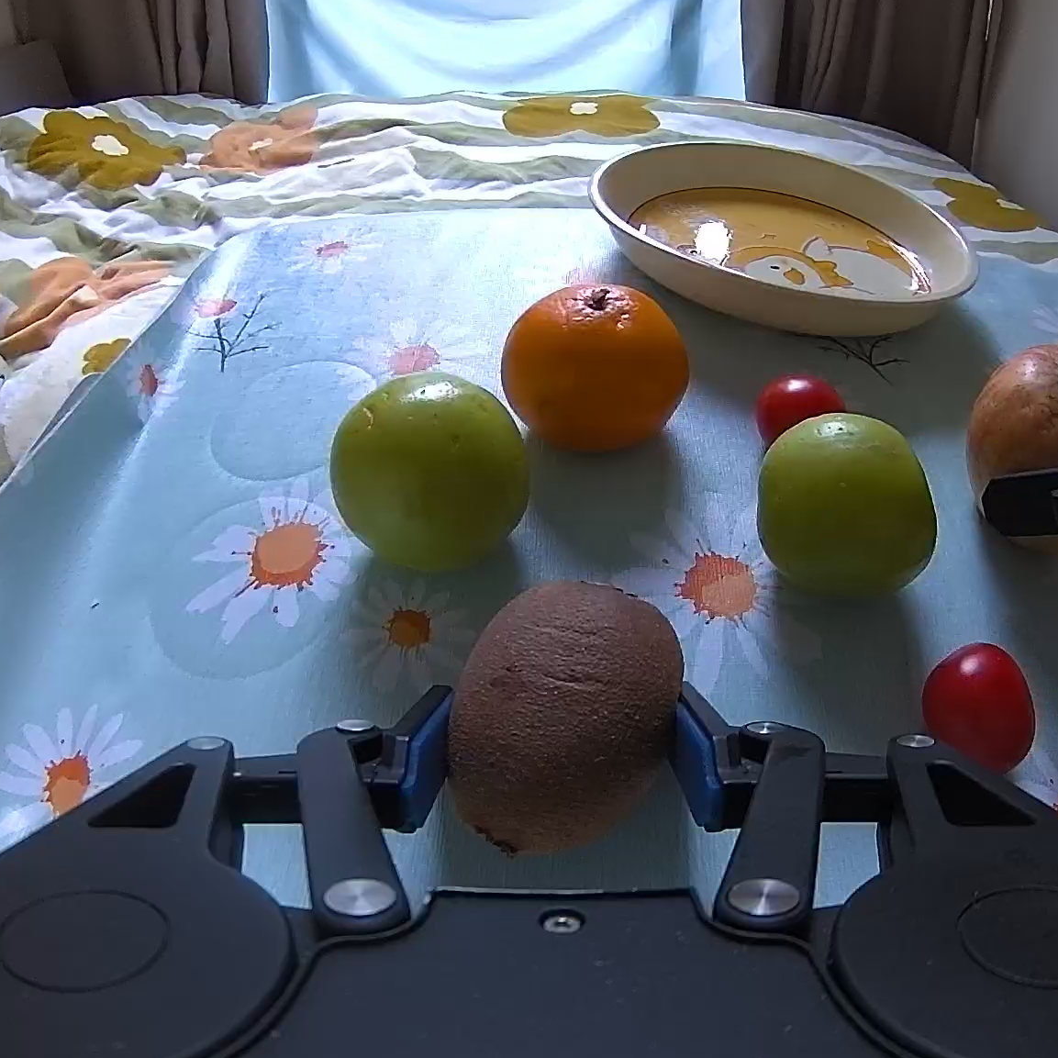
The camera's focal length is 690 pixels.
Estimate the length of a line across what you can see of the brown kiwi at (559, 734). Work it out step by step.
Real size ≈ 5.7 cm
Edge pixels: (538, 852), (586, 583)
Size in pixels = sqrt((586 - 538)^2 + (852 - 583)^2) = 273 px
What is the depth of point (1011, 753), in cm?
14.2
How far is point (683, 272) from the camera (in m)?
0.262
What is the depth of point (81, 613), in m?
0.188
